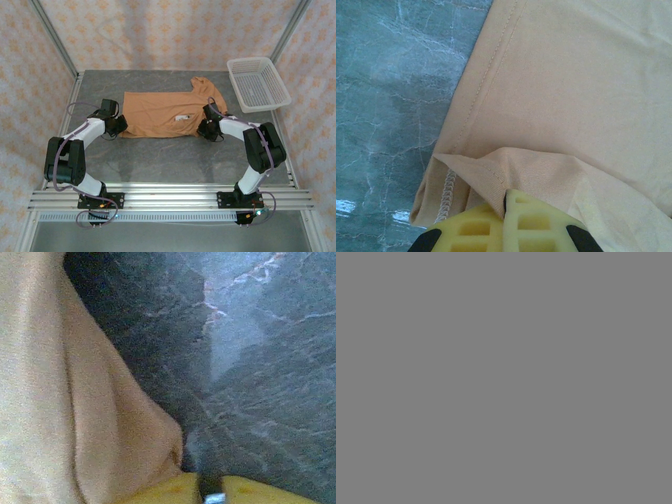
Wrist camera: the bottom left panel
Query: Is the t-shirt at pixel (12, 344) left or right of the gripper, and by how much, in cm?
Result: left: 4.1 centimetres
